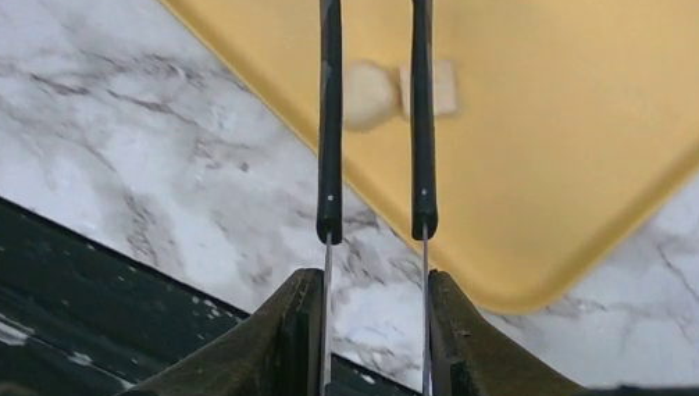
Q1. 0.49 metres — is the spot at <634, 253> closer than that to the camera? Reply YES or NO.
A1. YES

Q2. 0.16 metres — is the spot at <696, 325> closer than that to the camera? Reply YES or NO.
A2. NO

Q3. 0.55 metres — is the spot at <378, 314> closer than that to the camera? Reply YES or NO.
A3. YES

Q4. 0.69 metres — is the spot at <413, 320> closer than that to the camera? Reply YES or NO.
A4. YES

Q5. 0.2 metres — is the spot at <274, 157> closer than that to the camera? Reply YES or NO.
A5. NO

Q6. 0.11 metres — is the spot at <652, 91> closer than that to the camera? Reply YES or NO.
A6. NO

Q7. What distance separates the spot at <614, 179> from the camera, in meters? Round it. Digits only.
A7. 0.28

